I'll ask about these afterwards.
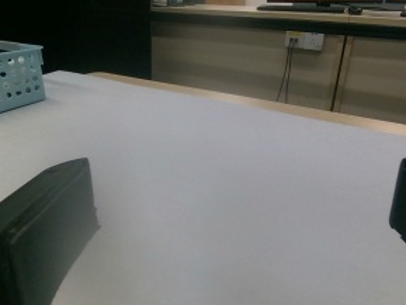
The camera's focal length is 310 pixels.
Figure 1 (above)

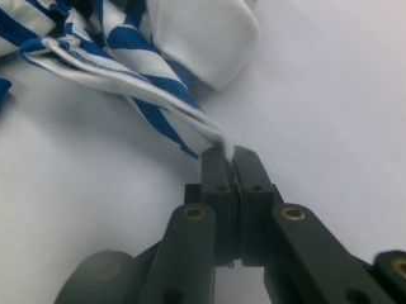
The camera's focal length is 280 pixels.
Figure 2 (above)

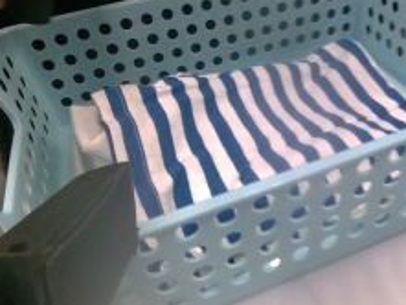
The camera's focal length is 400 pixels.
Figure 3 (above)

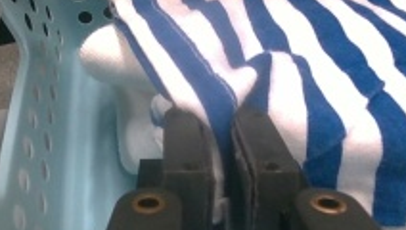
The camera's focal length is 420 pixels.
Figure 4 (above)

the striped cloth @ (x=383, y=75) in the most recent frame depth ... 5.3 inches
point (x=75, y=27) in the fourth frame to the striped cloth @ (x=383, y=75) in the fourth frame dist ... 6.7 inches
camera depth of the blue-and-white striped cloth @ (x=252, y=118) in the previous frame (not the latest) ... 9.9 inches
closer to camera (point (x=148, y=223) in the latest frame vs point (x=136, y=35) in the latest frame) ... point (x=148, y=223) in the latest frame
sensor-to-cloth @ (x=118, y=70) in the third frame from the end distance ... 3.7 inches
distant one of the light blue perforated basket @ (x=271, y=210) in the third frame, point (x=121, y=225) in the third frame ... the light blue perforated basket @ (x=271, y=210) in the third frame
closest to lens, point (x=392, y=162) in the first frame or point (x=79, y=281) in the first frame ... point (x=79, y=281) in the first frame
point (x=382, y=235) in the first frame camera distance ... 8.8 inches
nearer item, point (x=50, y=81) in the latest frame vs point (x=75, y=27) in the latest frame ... point (x=50, y=81) in the latest frame
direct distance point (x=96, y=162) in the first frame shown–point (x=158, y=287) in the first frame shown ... 6.9 inches
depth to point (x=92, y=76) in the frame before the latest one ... 12.5 inches
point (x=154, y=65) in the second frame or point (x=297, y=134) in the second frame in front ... point (x=154, y=65) in the second frame
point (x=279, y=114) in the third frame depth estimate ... 10.3 inches
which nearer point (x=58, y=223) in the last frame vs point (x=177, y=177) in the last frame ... point (x=177, y=177) in the last frame
